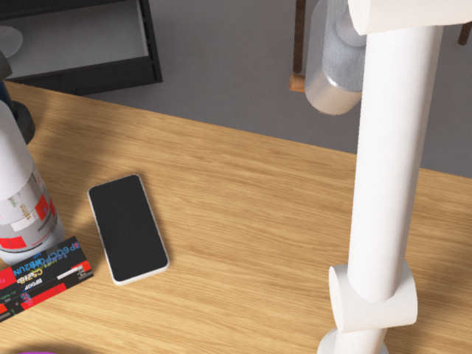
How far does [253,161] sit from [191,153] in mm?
87

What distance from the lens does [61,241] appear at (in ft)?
3.036

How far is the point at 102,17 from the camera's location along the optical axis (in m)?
2.017

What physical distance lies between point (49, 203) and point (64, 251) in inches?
2.42

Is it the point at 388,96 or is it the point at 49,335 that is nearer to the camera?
the point at 388,96

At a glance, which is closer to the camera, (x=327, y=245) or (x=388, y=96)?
(x=388, y=96)

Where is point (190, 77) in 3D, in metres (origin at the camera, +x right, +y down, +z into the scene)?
(-0.141, -0.312, 2.252)

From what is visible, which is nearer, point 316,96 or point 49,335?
point 316,96

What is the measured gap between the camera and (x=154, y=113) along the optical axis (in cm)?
104.6

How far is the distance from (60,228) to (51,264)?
0.205 ft

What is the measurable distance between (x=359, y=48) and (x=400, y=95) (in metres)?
0.266

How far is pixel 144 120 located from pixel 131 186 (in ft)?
0.394

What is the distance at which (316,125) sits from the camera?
2.127 meters

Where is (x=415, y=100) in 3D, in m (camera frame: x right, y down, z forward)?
(0.118, -0.050, 0.475)

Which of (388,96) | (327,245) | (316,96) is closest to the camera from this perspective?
(388,96)

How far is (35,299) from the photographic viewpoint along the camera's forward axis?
2.863 feet

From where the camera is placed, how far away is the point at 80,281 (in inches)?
35.23

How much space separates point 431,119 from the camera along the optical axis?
2.127 m

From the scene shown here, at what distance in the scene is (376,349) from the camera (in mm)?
725

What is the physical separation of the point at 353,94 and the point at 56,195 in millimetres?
453

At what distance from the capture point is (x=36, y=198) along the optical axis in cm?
82.9

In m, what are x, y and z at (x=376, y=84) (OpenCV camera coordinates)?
(0.092, -0.061, 0.475)

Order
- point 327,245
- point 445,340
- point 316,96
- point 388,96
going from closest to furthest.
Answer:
point 388,96, point 316,96, point 445,340, point 327,245
